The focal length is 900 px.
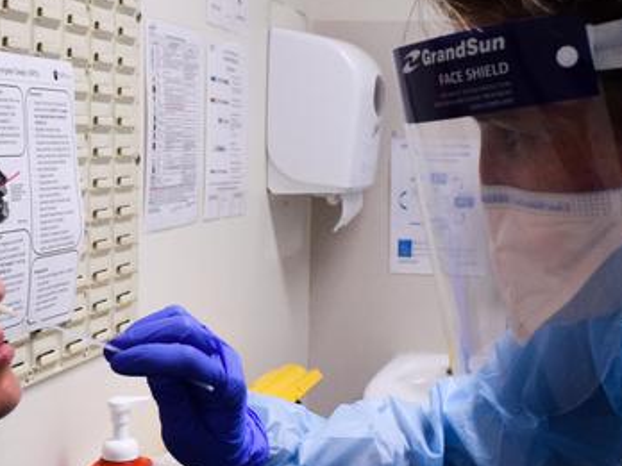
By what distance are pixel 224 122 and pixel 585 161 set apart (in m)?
1.26

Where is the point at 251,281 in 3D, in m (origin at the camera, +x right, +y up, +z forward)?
(-0.15, -0.12, 2.28)

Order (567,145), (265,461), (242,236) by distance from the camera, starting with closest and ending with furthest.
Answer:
(567,145) < (265,461) < (242,236)

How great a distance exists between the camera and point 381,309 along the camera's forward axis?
111 inches

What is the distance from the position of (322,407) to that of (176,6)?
5.02 feet

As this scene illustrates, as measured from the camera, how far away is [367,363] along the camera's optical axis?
2843mm

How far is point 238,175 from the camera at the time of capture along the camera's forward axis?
2.17 m

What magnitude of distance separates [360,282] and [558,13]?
2.02 m

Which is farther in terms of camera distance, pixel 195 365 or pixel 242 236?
pixel 242 236

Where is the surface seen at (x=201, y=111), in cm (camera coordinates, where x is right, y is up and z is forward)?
(-23, 26, 189)

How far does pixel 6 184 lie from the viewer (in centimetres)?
117

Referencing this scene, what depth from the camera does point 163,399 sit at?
43.2 inches

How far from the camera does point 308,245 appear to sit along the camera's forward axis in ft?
9.28

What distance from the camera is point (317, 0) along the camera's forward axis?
2.78 m

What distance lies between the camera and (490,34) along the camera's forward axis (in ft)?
2.87

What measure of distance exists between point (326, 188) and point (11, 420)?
4.25ft

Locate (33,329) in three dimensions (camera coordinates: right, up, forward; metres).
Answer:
(-0.39, -0.14, 1.25)

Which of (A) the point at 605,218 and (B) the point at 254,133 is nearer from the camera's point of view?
(A) the point at 605,218

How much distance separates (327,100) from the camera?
234 centimetres

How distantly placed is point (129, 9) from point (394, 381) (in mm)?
1394

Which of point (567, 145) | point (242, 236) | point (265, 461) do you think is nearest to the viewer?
point (567, 145)

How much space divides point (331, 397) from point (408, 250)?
1.73ft

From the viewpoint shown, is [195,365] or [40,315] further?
[40,315]
